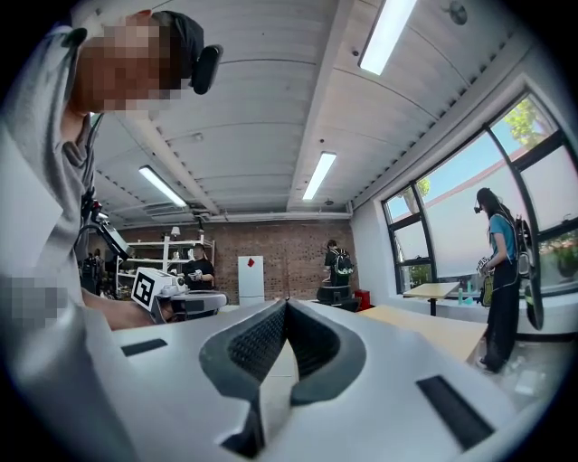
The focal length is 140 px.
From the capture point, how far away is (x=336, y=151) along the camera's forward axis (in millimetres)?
1900

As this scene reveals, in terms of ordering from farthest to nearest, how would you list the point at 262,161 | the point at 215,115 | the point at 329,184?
the point at 329,184, the point at 262,161, the point at 215,115

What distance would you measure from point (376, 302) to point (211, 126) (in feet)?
14.63

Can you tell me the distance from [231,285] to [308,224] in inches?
100.62

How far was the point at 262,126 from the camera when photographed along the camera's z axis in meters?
1.44

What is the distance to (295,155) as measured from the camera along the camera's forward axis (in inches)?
77.41

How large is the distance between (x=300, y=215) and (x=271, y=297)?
2.14 meters

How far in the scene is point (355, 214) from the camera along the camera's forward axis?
3.56 m

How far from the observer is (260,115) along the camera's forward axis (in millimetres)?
1290

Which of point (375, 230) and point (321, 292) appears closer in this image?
point (321, 292)

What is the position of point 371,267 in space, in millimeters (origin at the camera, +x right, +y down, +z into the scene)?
(2007, 875, 2984)

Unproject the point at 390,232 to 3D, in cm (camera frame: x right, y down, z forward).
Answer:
(230.3, 3.1, 270.4)

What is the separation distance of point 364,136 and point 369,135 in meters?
0.08

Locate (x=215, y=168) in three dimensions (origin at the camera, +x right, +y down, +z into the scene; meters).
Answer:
(-1.241, -1.066, 2.059)

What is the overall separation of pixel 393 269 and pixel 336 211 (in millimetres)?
2158

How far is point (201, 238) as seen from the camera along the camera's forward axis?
2.67 m

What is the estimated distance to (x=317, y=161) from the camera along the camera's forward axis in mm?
2120

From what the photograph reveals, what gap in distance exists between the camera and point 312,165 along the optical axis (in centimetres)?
223.0

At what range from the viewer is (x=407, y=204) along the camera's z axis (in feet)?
7.42

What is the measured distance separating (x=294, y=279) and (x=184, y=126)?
3.58 meters

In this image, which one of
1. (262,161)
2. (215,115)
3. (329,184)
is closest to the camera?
(215,115)

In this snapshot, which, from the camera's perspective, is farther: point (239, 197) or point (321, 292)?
point (239, 197)
